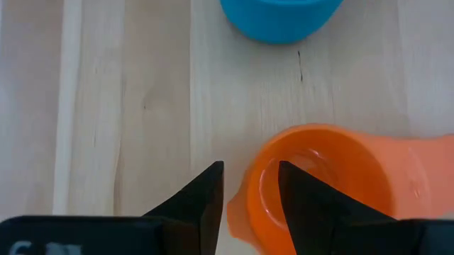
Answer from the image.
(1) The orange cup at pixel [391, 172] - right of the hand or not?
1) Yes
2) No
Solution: 1
